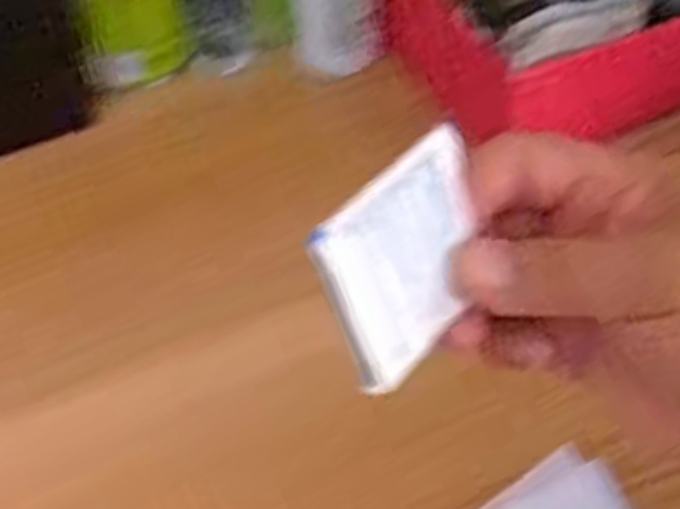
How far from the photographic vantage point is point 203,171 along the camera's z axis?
0.60 meters

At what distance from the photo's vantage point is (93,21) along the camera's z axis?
1.822ft

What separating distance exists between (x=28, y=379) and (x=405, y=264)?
36.3 centimetres

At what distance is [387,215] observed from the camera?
0.29 meters

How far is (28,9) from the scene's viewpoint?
1.769ft

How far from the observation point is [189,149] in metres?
0.60

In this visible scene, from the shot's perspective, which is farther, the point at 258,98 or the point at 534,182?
the point at 258,98

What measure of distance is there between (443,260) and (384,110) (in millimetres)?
282

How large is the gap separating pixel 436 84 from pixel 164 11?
0.454 ft

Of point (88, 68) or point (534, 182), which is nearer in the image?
point (534, 182)

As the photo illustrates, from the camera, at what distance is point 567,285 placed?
1.046ft

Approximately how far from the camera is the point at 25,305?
0.60 m

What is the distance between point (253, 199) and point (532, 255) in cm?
30.8

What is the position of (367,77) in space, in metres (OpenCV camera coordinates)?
(0.014, -0.089, 0.583)

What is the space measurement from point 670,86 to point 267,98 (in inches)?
7.99

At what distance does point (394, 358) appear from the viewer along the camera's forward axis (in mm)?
297

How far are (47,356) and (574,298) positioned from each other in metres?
0.36

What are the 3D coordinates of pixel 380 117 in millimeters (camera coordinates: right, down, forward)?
(21, -70, 589)

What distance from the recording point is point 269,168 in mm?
605

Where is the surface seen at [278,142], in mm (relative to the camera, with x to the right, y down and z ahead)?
(-33, -59, 603)

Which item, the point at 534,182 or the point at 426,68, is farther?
the point at 426,68
